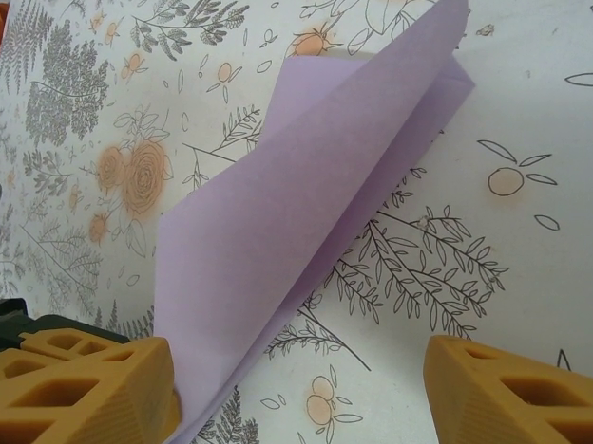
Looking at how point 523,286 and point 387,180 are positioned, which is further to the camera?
point 387,180

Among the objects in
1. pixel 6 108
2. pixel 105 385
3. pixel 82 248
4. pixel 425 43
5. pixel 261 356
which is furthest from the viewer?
pixel 6 108

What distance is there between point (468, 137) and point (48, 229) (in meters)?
0.301

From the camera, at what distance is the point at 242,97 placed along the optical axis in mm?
168

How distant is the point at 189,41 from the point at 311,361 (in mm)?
171

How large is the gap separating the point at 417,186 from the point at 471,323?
43 millimetres

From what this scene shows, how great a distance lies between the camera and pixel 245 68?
169 millimetres

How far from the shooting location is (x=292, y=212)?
11.2cm

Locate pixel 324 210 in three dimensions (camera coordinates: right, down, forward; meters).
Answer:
(0.008, -0.004, 0.111)

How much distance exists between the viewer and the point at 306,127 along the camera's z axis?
104 mm

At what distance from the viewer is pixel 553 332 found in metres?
0.092

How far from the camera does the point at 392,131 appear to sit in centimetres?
10.1

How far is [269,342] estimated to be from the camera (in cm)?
14.5

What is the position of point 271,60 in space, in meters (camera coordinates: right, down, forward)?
(-0.011, -0.069, 0.159)

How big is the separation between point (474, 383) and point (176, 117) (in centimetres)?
18.2

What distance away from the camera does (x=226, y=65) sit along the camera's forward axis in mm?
177

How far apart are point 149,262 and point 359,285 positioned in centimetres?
12.4

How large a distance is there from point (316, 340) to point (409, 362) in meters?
0.033

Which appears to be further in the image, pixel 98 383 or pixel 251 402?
pixel 251 402

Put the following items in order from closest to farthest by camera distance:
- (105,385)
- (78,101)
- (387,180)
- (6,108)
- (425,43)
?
(105,385), (425,43), (387,180), (78,101), (6,108)

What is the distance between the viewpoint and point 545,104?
9.7 cm

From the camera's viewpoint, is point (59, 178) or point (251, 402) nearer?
point (251, 402)

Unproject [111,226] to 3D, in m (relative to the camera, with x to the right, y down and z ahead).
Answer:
(-0.113, 0.003, 0.227)
